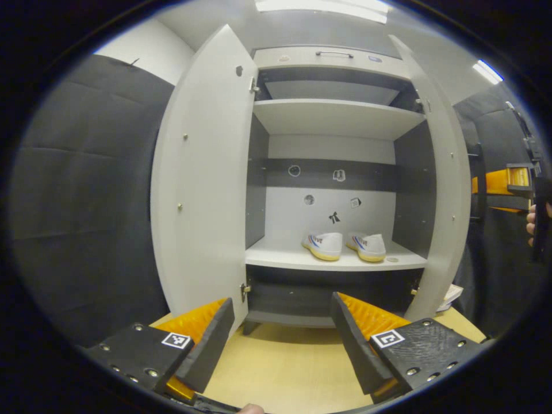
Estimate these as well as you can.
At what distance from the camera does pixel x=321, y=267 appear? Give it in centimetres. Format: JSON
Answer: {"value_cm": 41.1}
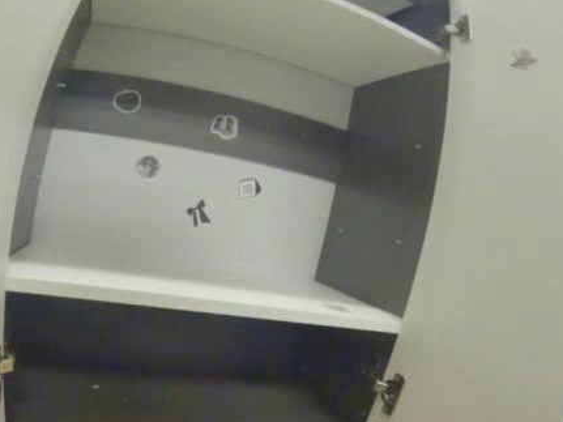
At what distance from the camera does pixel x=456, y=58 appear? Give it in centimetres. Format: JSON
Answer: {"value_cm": 53.4}
